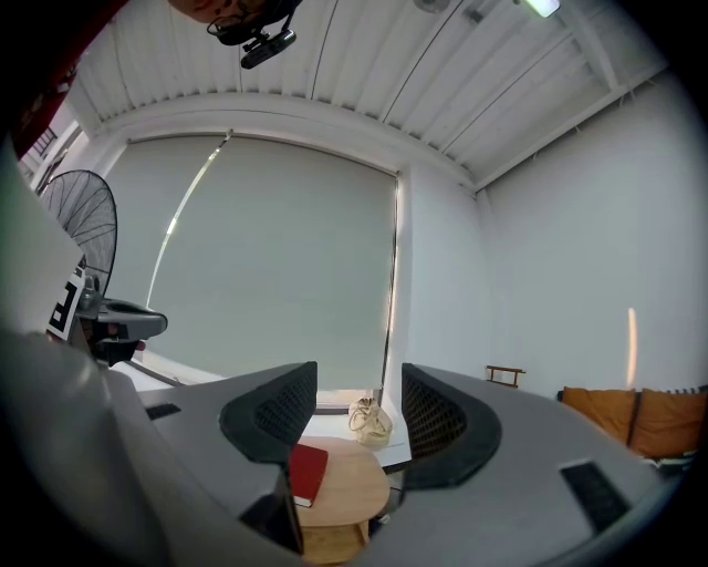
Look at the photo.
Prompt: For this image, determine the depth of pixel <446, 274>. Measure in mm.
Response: about 1221 mm

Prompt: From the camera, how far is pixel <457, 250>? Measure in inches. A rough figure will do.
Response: about 52 in

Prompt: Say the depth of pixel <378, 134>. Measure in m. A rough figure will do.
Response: about 1.22 m

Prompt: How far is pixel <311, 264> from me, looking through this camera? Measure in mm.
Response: about 1097 mm

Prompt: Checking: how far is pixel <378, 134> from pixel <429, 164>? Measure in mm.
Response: about 613 mm

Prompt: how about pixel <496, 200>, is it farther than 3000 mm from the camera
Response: nope

